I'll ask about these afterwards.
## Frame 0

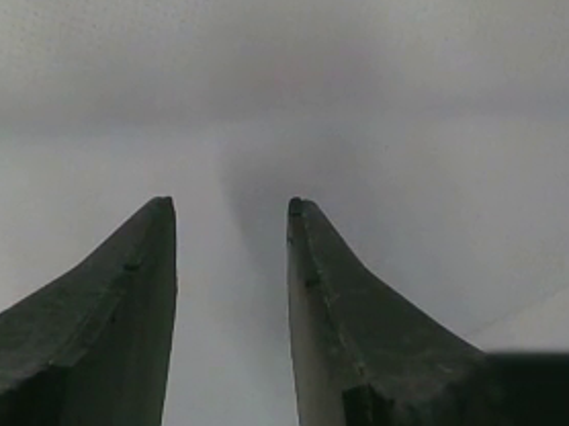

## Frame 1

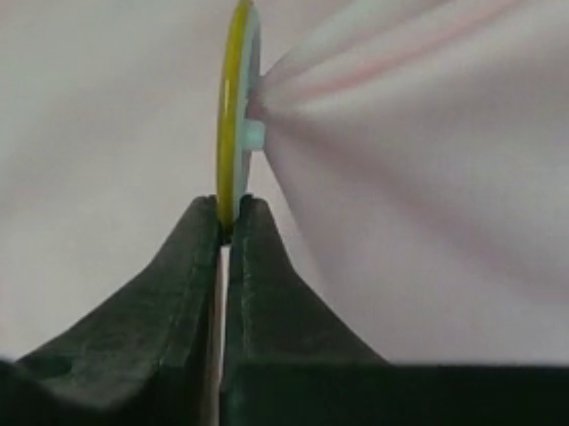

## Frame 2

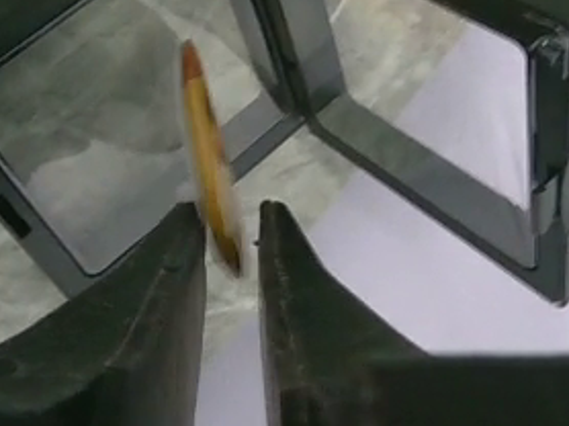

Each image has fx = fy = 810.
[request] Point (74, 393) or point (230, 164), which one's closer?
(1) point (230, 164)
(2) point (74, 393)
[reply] (2)
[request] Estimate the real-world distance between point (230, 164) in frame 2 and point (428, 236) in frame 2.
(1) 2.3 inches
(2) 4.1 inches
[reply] (2)
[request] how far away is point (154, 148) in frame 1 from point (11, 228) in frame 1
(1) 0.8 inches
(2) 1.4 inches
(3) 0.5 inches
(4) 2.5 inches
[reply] (4)
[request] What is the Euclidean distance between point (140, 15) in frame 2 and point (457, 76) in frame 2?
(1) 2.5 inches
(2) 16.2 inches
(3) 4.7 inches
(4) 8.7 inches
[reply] (3)
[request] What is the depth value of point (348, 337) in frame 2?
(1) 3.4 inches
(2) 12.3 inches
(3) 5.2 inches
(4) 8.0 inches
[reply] (1)
